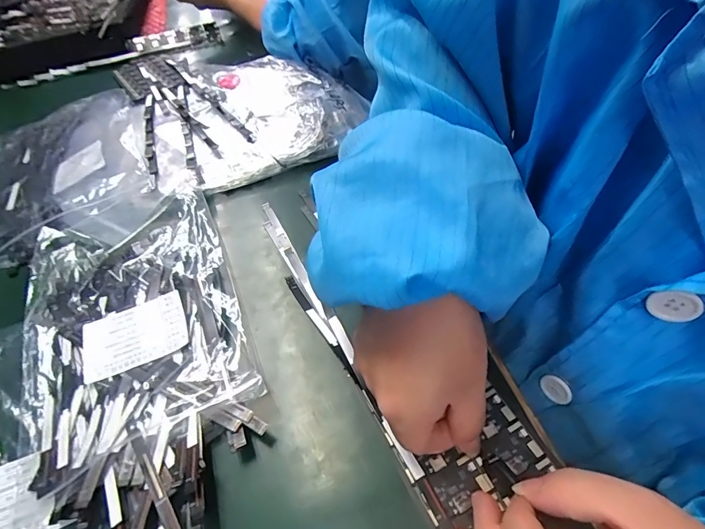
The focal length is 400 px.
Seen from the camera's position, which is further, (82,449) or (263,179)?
(263,179)

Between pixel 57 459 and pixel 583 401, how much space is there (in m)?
0.321

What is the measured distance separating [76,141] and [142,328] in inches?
11.01

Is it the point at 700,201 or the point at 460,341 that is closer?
the point at 700,201

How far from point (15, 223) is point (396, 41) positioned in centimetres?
38.0

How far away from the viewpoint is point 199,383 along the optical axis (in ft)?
0.846

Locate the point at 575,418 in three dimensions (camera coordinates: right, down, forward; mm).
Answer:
(140, 96, 252)

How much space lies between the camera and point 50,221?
36.1cm

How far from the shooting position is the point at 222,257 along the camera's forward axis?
32.9 centimetres

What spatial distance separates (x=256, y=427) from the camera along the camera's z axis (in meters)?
0.238

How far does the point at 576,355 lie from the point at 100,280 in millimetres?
344

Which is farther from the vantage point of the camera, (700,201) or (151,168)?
(151,168)

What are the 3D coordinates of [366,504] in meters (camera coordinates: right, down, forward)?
(0.008, 0.134, 0.225)

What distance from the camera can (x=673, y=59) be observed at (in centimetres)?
12.5

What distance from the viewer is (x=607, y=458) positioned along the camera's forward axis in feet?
0.807

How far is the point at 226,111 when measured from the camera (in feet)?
1.457

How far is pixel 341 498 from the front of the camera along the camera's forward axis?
0.228 meters

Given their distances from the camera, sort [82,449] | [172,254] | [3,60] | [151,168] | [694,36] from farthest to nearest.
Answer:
[3,60] > [151,168] > [172,254] > [82,449] > [694,36]

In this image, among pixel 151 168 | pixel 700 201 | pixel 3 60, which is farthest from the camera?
pixel 3 60

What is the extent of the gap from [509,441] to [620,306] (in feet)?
0.316

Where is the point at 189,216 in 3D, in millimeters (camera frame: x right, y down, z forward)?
(-143, -42, 356)

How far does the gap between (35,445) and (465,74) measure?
1.103 feet

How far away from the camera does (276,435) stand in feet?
0.823
